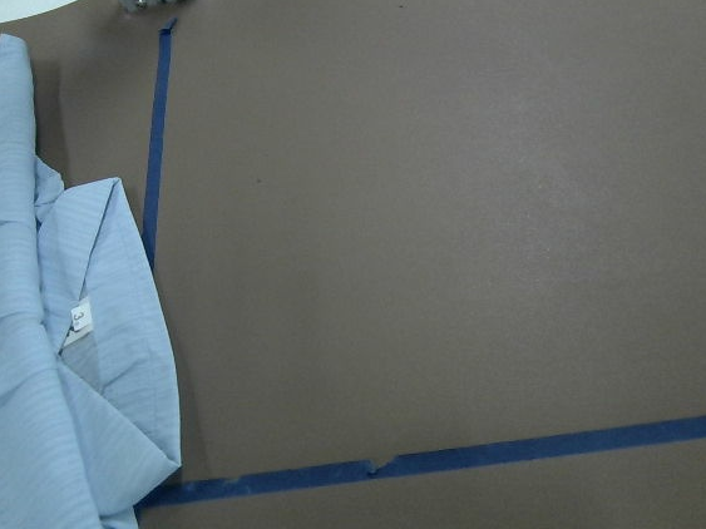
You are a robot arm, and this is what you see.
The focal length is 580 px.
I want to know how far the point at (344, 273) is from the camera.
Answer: 33.9 centimetres
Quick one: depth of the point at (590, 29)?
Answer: 38.9 centimetres
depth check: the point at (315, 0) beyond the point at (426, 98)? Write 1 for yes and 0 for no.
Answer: 1
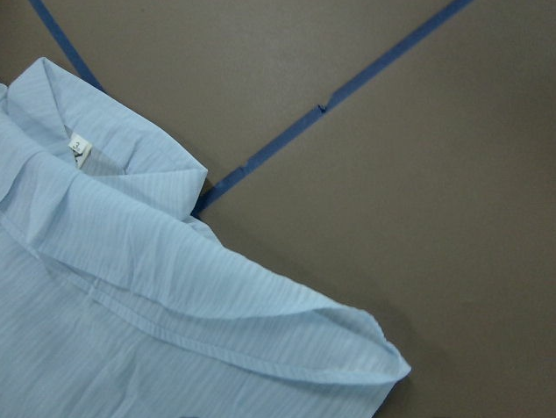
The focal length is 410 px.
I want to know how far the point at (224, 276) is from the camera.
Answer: 25.4 centimetres
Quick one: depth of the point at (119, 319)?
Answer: 27.4 centimetres
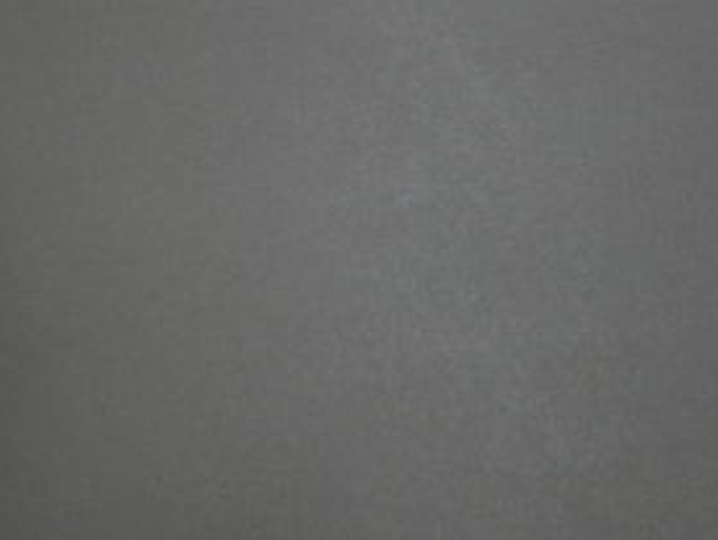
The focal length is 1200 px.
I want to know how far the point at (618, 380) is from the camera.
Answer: 29.1 centimetres
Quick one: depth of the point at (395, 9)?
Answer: 34.8 centimetres
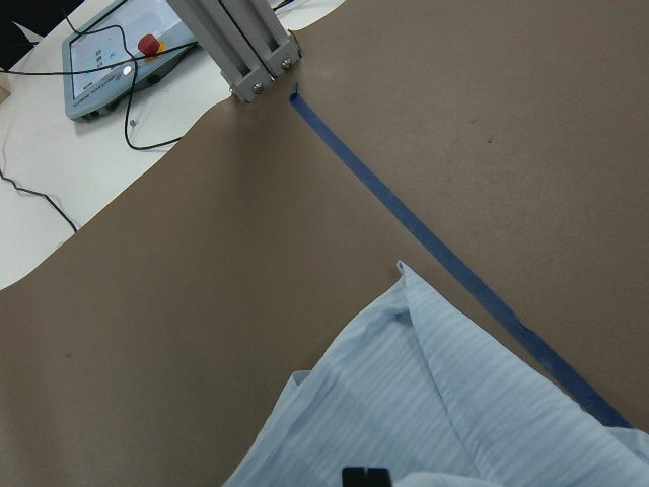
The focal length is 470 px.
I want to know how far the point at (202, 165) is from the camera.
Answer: 41.5 centimetres
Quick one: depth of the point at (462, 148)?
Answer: 31.7 centimetres
